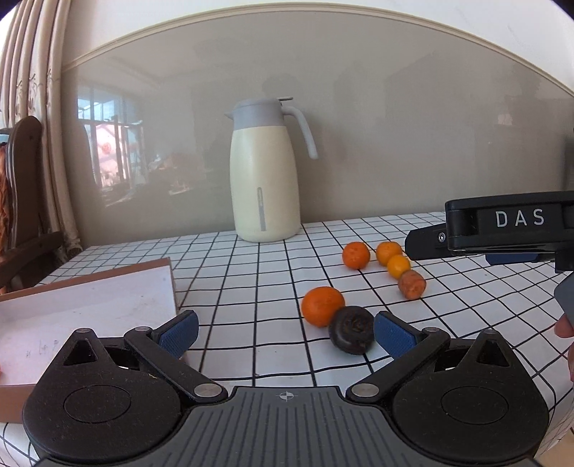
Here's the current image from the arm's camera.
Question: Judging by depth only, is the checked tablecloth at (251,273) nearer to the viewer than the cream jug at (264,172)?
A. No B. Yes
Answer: B

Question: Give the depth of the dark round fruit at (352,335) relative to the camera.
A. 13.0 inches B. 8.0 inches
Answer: B

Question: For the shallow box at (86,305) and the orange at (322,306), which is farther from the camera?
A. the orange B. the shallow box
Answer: B

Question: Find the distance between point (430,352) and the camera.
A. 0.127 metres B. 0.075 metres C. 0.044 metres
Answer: B

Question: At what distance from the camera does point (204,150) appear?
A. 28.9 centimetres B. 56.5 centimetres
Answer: B

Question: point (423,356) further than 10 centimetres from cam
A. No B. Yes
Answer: A

